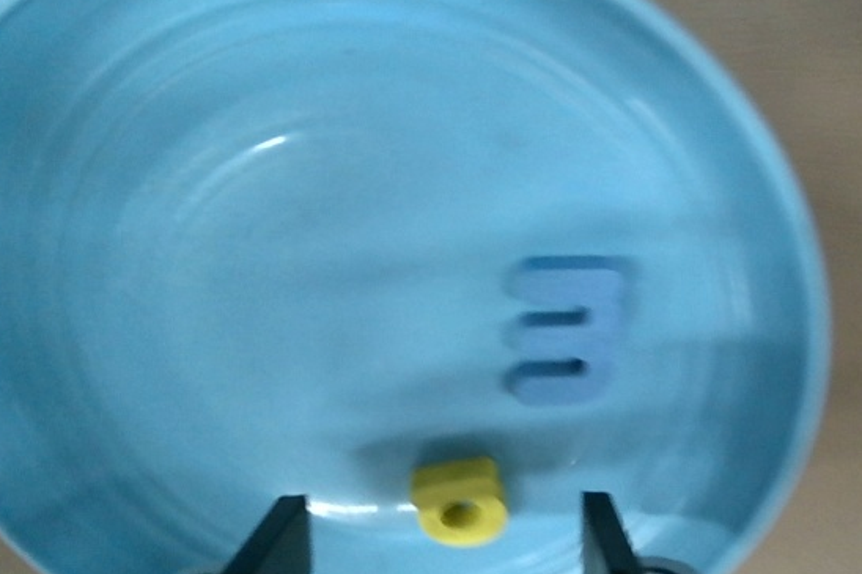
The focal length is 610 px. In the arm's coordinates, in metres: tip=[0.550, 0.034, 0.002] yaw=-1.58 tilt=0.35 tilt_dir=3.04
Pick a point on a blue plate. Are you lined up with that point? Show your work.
Blue plate: at (362, 192)
Spot straight below the gripper: (446, 517)
Offset right in the image ≈ -0.015 m
Offset up in the image ≈ 0.088 m
Image right, in the arm's axes = (cos(yaw), sin(yaw)) = (cos(-1.58), sin(-1.58)) = (-0.009, -1.000)
Image up, in the arm's axes = (-sin(yaw), cos(yaw)) = (1.000, -0.009)
Move = offset right · image right + offset up · image up = -0.015 · (-0.009, -1.000) + 0.088 · (1.000, -0.009) = (0.088, 0.014) m
New position = tip + move = (0.550, 0.034) + (0.088, 0.014) = (0.638, 0.048) m
Distance to move = √(0.088² + 0.014²) = 0.089 m
Lined up (within 0.02 m)? 0.089 ≥ 0.02, so no
